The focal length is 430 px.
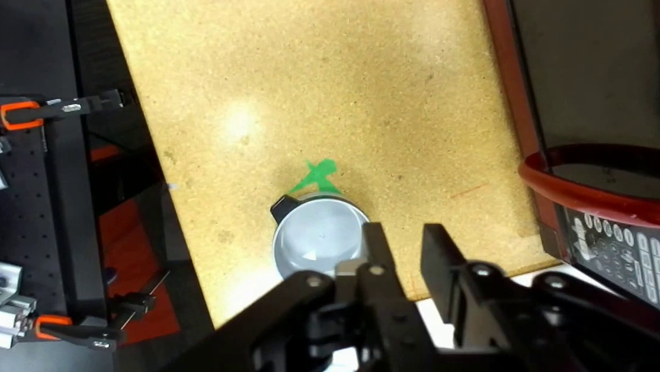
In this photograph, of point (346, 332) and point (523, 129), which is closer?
point (346, 332)

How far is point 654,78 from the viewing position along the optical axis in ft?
0.97

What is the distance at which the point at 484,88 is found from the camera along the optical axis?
53.4 centimetres

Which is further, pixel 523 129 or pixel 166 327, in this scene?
pixel 166 327

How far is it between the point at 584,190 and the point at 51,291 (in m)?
0.60

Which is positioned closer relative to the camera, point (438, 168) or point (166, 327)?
point (438, 168)

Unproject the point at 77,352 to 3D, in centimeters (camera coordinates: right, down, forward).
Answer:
(-33.6, 22.2, 57.1)

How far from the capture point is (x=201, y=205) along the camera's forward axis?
544 millimetres

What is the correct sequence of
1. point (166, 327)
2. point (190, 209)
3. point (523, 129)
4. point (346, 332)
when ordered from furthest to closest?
point (166, 327) > point (190, 209) > point (523, 129) > point (346, 332)

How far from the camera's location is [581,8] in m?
0.34

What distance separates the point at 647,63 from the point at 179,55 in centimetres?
44.4

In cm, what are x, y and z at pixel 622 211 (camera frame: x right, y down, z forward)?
(21.7, 1.9, 32.3)

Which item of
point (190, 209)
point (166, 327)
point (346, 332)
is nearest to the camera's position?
point (346, 332)

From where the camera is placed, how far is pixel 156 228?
52.58 inches

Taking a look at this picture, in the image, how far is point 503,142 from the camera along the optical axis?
550mm

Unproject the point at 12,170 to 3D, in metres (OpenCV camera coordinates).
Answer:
(-0.373, -0.018, 0.511)

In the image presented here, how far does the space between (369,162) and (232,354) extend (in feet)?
1.52

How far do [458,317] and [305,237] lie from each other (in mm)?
429

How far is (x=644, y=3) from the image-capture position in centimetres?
28.4

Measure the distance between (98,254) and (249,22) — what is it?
1.132 ft

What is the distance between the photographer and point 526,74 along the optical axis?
44.8cm

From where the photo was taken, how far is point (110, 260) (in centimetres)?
134.4

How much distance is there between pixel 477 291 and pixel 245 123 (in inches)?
17.50
